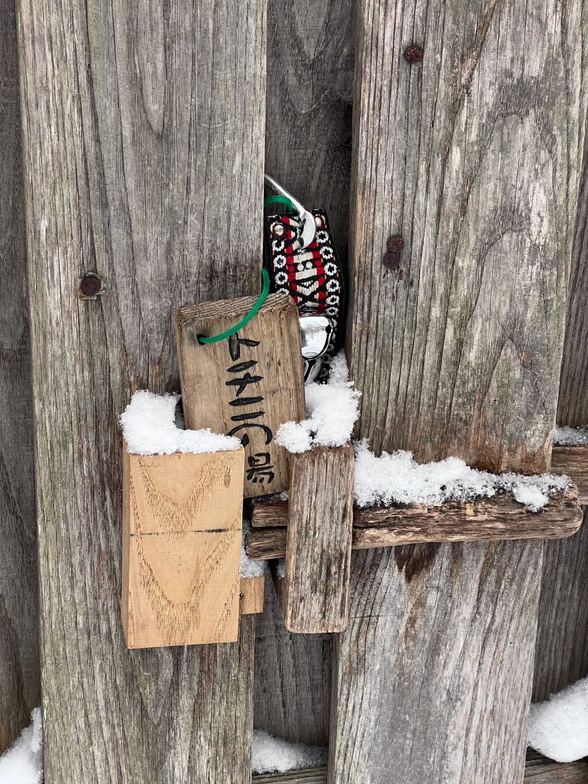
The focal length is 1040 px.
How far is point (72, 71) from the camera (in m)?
0.475
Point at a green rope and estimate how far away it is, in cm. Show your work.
Pixel: (245, 317)
Endpoints: (206, 343), (269, 276)
Size in the image = sqrt((269 - 206)**2 + (343 - 276)**2) = 92 px
Real size ~ 4.3 cm
Distance from the camera = focal length * real size / size in the image = 1040 * 4.3 / 92 = 48.6 cm
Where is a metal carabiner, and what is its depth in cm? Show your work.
Pixel: (299, 208)
Endpoints: (268, 174), (314, 237)
Size in the image = sqrt((314 - 268)**2 + (237 - 174)**2) = 78 px
Real size ~ 3.7 cm
Distance from the camera = focal length * real size / size in the image = 1040 * 3.7 / 78 = 49.3 cm
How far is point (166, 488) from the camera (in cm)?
48.7
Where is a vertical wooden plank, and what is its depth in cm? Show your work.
Pixel: (319, 541)
Endpoints: (311, 632), (325, 447)
Size in the image = sqrt((325 - 311)**2 + (632 - 447)**2) = 186 px
Real size ~ 9.1 cm
Distance from the camera = focal length * real size / size in the image = 1040 * 9.1 / 186 = 50.9 cm
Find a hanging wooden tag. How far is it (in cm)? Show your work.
Pixel: (245, 380)
Endpoints: (227, 300), (270, 491)
Size in the image = sqrt((270 - 227)**2 + (491 - 300)**2) = 196 px
Real size ~ 9.3 cm
Distance from the camera = focal length * real size / size in the image = 1040 * 9.3 / 196 = 49.3 cm
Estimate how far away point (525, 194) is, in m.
0.516
